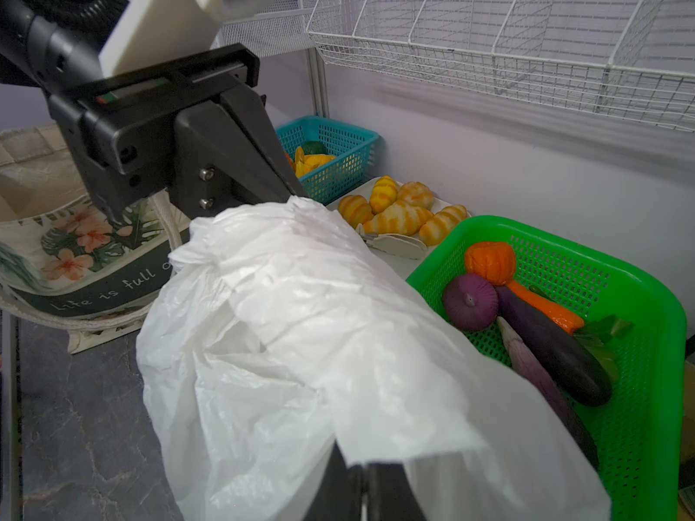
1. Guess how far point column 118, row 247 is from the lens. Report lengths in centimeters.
About 36.3 cm.
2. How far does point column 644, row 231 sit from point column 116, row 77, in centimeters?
About 59.6 cm.
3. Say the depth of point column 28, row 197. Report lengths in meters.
About 0.416 m.
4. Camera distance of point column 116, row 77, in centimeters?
About 12.4 cm.
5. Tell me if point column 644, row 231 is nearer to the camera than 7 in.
No.
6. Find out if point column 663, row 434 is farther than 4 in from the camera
Yes.
